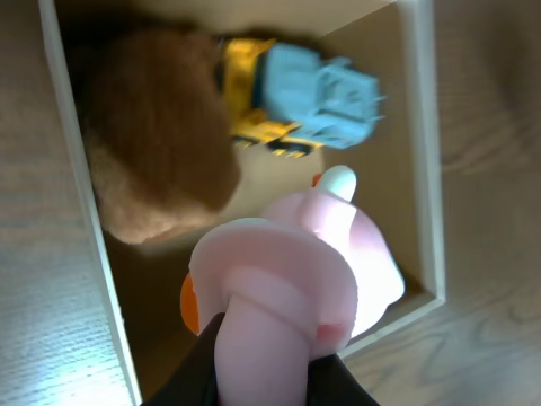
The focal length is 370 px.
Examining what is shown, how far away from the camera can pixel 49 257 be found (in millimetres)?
209

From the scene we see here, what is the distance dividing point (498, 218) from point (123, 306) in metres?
0.440

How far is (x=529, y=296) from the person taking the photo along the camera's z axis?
1.683ft

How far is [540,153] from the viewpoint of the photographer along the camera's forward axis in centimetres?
49.8

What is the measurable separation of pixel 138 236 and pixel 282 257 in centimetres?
11.0

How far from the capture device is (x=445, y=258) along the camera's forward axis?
1.337 feet

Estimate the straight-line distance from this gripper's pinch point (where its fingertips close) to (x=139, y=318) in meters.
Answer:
0.168

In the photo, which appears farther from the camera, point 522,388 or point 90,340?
point 522,388

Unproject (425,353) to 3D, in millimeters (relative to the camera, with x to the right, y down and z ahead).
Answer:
(168, 164, 403)

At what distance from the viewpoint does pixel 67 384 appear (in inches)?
8.64

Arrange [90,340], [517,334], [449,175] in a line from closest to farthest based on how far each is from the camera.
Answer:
[90,340]
[449,175]
[517,334]

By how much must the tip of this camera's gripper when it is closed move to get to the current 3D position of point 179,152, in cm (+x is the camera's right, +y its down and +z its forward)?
(-3.6, -5.7, 6.9)

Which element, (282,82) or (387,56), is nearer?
(282,82)

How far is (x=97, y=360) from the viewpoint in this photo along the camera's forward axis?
0.227m

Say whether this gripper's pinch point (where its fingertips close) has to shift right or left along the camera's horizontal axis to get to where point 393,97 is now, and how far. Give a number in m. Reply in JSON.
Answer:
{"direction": "right", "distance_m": 0.080}

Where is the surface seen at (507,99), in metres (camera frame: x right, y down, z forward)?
(0.283, -0.123, 0.446)

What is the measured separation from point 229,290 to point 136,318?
18.0 centimetres

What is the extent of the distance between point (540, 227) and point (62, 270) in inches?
22.83

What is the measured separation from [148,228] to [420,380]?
37.1 centimetres

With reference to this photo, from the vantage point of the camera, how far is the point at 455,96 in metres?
0.395

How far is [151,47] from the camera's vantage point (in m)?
0.162

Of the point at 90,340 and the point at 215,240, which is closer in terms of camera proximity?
the point at 215,240

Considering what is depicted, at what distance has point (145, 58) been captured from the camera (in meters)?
0.159

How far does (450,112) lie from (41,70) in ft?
1.221

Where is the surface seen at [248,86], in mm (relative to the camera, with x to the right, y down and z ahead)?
(-12, -64, 202)

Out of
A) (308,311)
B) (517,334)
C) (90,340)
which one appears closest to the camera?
(308,311)

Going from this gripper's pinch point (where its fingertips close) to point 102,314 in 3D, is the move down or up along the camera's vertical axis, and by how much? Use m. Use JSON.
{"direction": "down", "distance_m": 0.037}
